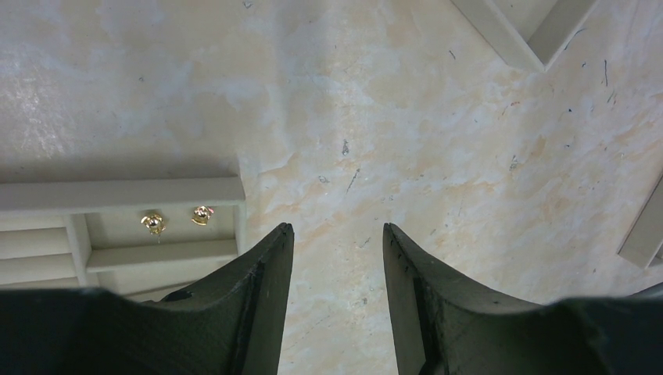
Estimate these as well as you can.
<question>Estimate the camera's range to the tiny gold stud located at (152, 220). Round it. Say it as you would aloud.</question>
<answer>Nineteen centimetres.</answer>
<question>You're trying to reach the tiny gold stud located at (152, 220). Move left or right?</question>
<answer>Left.</answer>
